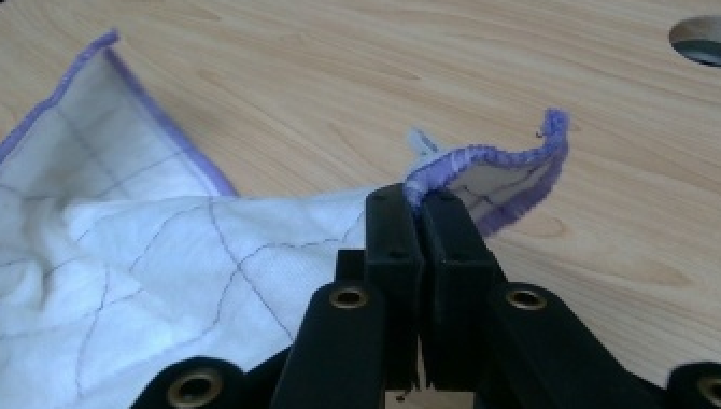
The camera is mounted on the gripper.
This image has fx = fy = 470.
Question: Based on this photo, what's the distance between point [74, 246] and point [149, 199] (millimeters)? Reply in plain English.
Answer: Somewhere around 40 millimetres.

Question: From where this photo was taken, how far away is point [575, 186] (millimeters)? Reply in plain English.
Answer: Estimated at 225 millimetres.

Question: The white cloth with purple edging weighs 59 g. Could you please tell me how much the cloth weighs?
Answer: The cloth weighs 59 g.

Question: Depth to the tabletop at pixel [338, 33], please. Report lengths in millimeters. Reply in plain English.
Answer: The tabletop at pixel [338, 33] sits about 330 millimetres away.

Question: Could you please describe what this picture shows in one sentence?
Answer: A black gripper is pinching the corner of a white cloth with purple edging and thin dark lines, above a light wood-grain surface.

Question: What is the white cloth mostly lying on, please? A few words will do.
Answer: On the wood-grain surface

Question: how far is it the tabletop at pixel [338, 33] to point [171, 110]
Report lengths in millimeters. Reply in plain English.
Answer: roughly 126 millimetres

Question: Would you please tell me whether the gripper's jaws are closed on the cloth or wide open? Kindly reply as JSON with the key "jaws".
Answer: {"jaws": "closed on the cloth"}

